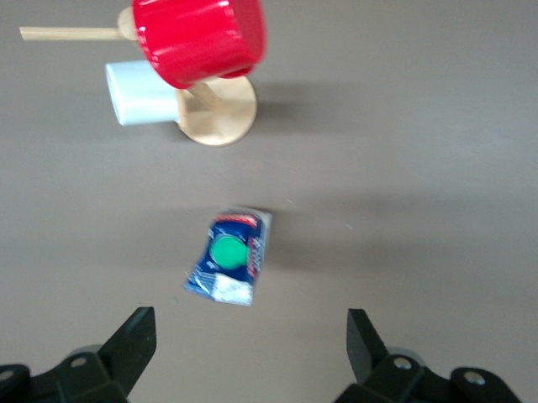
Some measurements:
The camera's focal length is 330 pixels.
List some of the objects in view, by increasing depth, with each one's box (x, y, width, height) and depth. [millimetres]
1. red mug: [132, 0, 134, 89]; 207 mm
2. blue snack packet: [184, 207, 88, 99]; 328 mm
3. light blue cup: [106, 60, 74, 66]; 342 mm
4. wooden mug holder: [20, 8, 237, 138]; 493 mm

